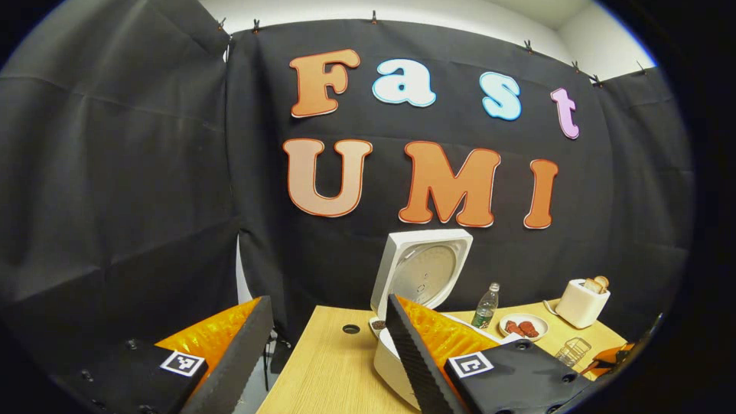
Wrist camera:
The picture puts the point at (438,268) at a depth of 54.8 cm.
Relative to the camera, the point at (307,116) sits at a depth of 84.6 cm.
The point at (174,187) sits 53.2 cm from the camera.
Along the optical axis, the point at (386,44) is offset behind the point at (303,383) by 37.6 cm.
